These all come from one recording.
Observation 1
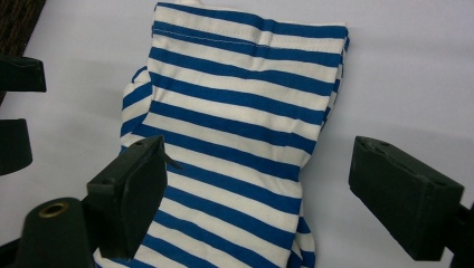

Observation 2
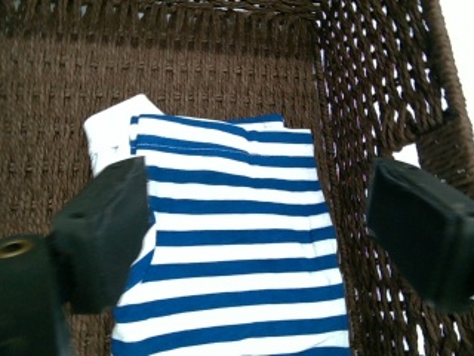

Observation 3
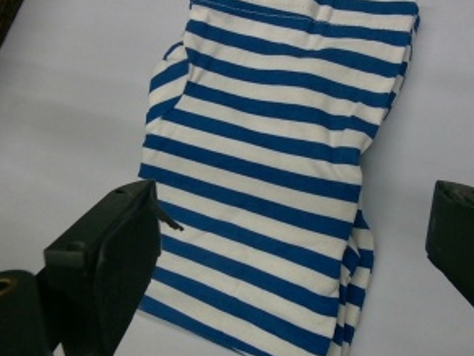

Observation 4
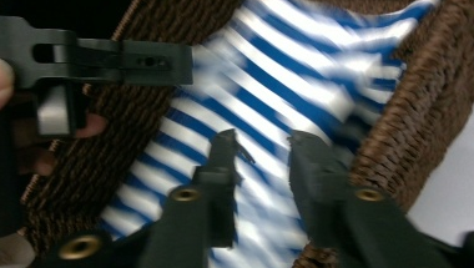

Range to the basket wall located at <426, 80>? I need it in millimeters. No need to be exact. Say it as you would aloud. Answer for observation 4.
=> Eighty-eight millimetres.
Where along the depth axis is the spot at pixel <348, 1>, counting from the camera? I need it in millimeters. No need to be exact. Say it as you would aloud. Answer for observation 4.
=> Two hundred fifty-two millimetres.
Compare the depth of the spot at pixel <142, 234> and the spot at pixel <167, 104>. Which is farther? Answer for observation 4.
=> The spot at pixel <167, 104>.
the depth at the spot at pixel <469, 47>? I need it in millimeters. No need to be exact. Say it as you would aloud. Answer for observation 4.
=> One hundred ten millimetres.
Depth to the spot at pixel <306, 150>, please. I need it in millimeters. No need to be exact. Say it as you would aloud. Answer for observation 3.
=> One hundred eighty-five millimetres.
